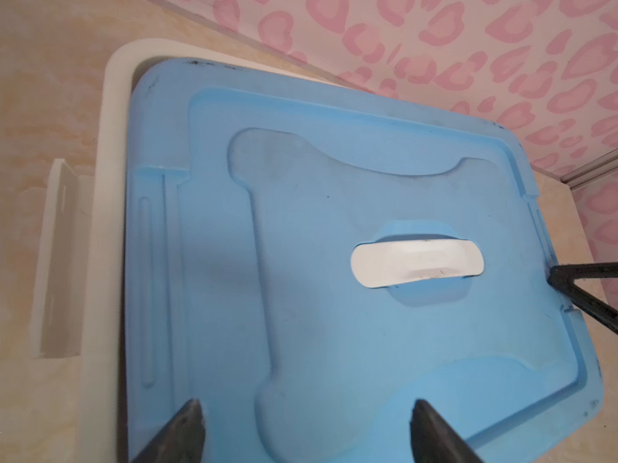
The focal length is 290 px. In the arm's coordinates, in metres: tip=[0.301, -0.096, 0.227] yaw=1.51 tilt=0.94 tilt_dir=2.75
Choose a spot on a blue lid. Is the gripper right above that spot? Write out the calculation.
Blue lid: pixel (278, 169)
Spot straight below the gripper: (265, 409)
Offset right in the image ≈ 0.001 m
Offset up in the image ≈ 0.115 m
Image right, in the arm's axes = (cos(yaw), sin(yaw)) = (cos(1.51), sin(1.51)) = (0.061, 0.998)
Image up, in the arm's axes = (-sin(yaw), cos(yaw)) = (-0.998, 0.061)
Move = offset right · image right + offset up · image up = 0.001 · (0.061, 0.998) + 0.115 · (-0.998, 0.061) = (-0.115, 0.008) m
New position = tip + move = (0.301, -0.096) + (-0.115, 0.008) = (0.186, -0.088) m
Length of the move = √((-0.115)² + 0.008²) = 0.115 m
Lined up (within 0.02 m)? 0.115 ≥ 0.02, so no
